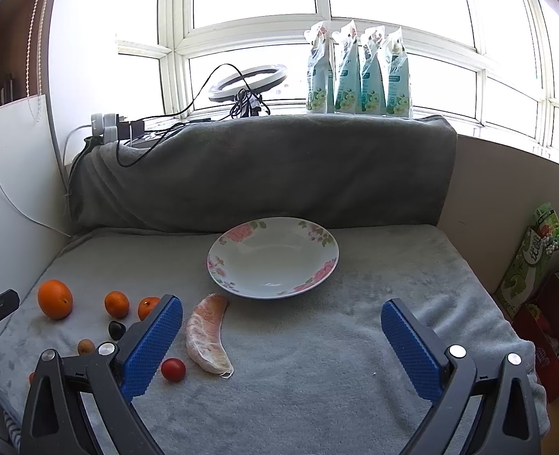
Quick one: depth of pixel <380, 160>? 34.7 cm
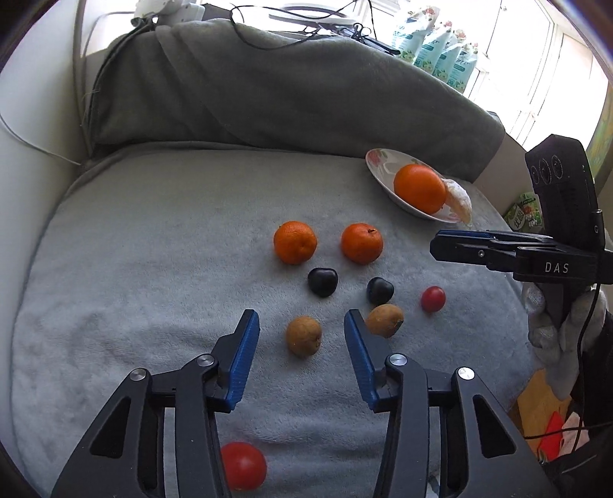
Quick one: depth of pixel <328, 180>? 30.4 cm
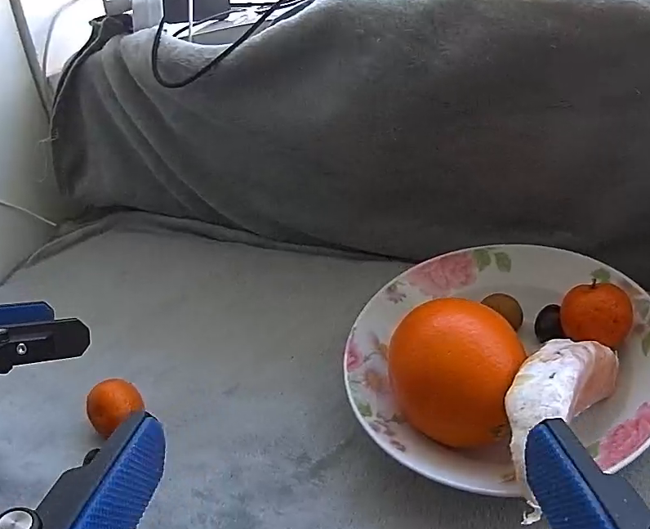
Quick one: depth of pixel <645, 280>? 28.9 cm
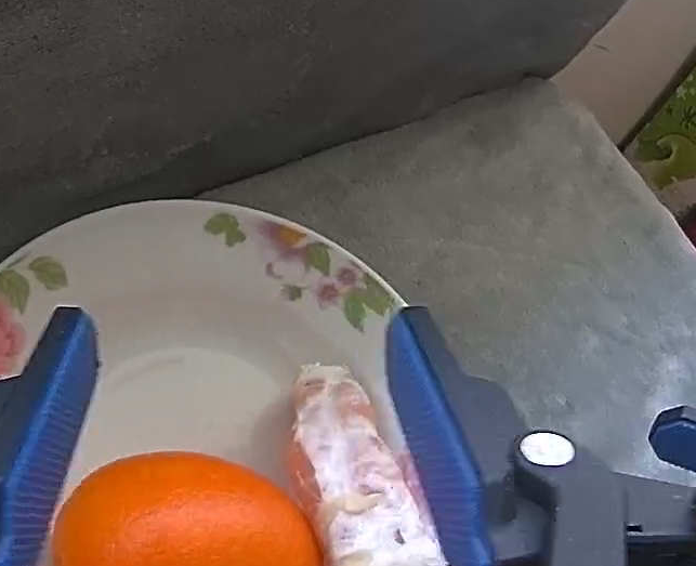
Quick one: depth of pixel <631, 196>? 36.3 cm
